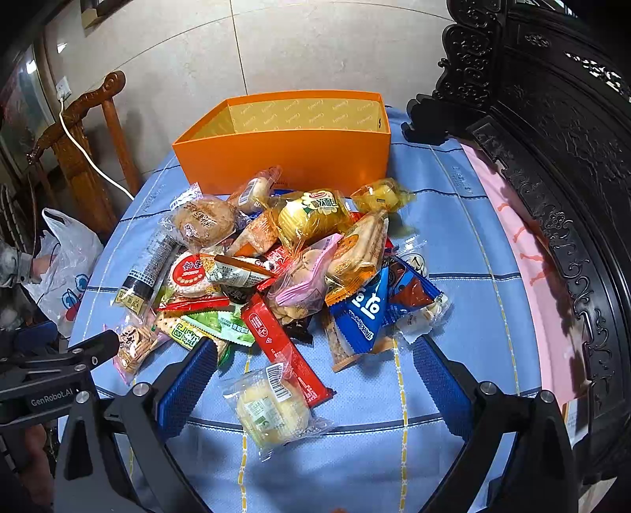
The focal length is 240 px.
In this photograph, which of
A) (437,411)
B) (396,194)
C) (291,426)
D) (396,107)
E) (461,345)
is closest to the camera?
(291,426)

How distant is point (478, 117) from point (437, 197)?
0.924 feet

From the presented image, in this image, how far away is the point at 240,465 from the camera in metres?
0.17

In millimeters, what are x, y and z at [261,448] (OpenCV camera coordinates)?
(-50, 156, 164)

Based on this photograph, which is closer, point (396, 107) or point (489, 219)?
point (489, 219)

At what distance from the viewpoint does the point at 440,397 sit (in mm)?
79

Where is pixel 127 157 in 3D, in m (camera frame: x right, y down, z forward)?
(-0.480, -0.280, 0.418)

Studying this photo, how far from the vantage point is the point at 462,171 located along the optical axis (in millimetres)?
404

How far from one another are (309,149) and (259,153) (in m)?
0.07

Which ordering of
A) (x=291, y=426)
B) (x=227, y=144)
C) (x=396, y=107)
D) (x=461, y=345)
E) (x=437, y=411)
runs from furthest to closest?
(x=396, y=107)
(x=227, y=144)
(x=461, y=345)
(x=437, y=411)
(x=291, y=426)

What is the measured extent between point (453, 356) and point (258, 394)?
20.4 centimetres

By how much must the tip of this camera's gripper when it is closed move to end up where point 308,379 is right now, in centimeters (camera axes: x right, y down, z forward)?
(-1.1, 6.6, 7.9)

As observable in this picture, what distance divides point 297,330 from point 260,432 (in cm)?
11.0

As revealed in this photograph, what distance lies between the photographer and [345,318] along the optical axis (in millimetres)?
199

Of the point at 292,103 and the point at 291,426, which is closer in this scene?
the point at 291,426

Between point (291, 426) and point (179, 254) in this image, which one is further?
point (179, 254)

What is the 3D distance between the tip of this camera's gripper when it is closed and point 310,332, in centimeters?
12.8

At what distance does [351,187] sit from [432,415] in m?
0.31

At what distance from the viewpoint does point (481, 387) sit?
0.06m

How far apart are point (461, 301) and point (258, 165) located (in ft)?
1.09

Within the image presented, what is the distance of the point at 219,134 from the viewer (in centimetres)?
42.6

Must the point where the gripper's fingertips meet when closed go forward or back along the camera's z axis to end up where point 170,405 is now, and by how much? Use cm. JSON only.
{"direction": "back", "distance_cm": 6.7}

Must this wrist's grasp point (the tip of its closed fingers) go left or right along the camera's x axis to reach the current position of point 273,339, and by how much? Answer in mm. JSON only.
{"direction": "left", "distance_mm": 43}

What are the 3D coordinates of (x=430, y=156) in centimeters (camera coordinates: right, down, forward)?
(23.5, -23.7, 43.5)

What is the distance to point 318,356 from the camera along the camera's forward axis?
238 millimetres

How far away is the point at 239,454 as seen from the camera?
18.0 centimetres

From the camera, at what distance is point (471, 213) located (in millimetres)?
338
